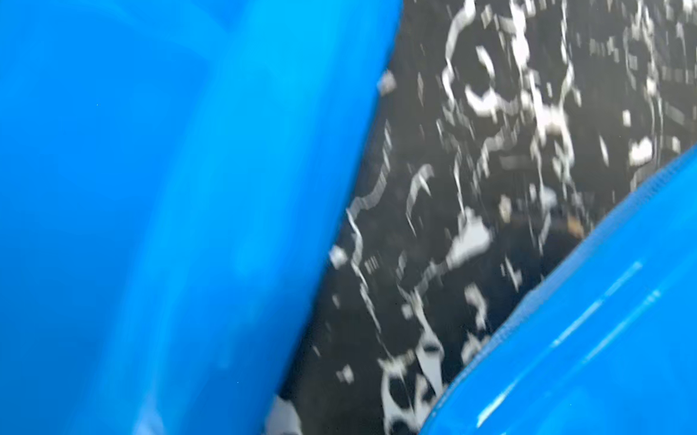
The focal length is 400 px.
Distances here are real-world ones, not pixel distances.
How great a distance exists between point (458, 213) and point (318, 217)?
6.4 cm

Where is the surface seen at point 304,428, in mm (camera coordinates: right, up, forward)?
(-15, -72, 142)

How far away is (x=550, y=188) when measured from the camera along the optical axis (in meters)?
0.169

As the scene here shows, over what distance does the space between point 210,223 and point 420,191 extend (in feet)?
0.278

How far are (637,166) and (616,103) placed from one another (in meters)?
0.032

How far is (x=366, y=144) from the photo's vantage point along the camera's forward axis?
173 millimetres

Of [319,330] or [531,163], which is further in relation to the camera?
[531,163]

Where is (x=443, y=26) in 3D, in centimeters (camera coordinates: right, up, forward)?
(4.7, 8.5, 19.1)

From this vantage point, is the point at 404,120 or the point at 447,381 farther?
the point at 404,120

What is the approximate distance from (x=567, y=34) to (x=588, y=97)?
3.4 cm

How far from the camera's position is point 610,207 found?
16.7 centimetres

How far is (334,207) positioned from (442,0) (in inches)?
4.74

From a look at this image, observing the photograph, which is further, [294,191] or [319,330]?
[319,330]

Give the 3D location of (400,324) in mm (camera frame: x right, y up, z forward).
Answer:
(21, -40, 152)

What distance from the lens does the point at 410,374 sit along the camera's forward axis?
0.147m

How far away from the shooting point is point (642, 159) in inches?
6.83

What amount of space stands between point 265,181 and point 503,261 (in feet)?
0.326

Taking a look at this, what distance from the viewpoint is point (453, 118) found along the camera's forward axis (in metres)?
0.178

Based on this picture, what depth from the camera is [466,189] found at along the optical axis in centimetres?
16.9

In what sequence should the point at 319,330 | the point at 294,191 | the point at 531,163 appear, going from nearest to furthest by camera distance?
the point at 294,191 → the point at 319,330 → the point at 531,163

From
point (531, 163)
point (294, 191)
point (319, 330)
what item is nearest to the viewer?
point (294, 191)

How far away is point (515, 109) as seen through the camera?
18.0 cm

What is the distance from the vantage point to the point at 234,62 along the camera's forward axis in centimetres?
12.9
